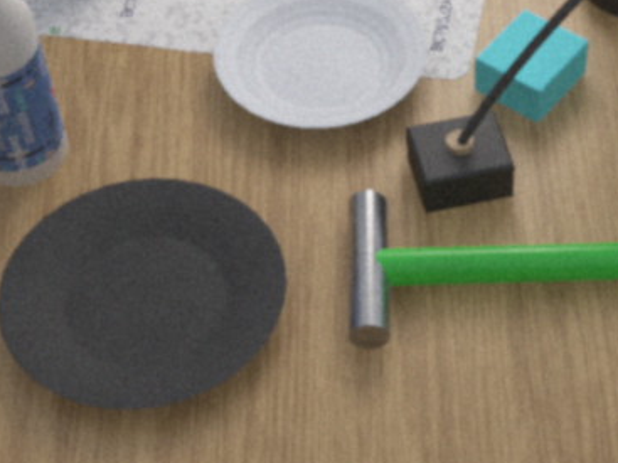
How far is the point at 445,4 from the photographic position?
119.8 centimetres

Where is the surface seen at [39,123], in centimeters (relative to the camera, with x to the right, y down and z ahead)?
(-17.9, -7.2, 107.8)

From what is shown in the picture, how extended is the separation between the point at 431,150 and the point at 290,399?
0.200 metres

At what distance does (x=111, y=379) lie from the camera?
0.991 metres

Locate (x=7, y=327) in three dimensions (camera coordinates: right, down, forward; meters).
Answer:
(-0.189, 0.061, 1.014)

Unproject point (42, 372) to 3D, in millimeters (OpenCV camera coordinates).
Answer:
(-164, 88, 991)

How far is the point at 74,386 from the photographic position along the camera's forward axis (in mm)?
984

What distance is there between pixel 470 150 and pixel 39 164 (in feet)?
0.968

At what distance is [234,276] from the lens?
1.040 meters

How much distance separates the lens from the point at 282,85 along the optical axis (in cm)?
114.9

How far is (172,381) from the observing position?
0.985 m

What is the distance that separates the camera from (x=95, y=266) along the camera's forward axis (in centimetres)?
105.6

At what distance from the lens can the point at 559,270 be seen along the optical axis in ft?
3.315

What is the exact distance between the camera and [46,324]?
3.357 ft
